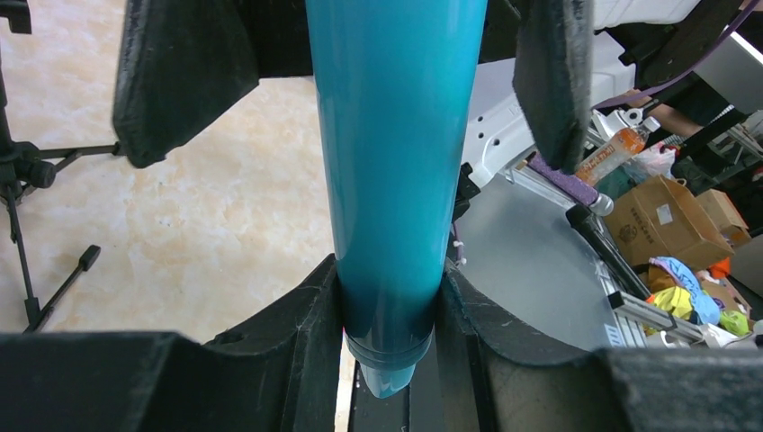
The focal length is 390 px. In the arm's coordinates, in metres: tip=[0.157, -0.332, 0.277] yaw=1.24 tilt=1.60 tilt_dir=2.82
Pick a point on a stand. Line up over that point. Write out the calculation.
Stand: pixel (27, 173)
Spot straight below the gripper: (387, 266)
Gap right in the image ≈ -0.210 m
Gap up in the image ≈ 0.137 m
Image right, in the arm's axes = (cos(yaw), sin(yaw)) = (cos(1.24), sin(1.24)) = (0.325, 0.946)
Image up, in the arm's axes = (-sin(yaw), cos(yaw)) = (-0.946, 0.325)
Move = gap right × image right + gap up × image up = -0.210 × (0.325, 0.946) + 0.137 × (-0.946, 0.325) = (-0.198, -0.154) m
Goal = tip + move = (0.157, -0.332) + (-0.198, -0.154) = (-0.041, -0.486) m
Length of the move = √((-0.198)² + (-0.154)²) = 0.251 m
Already lined up (within 0.02 m)? 0.251 ≥ 0.02, so no
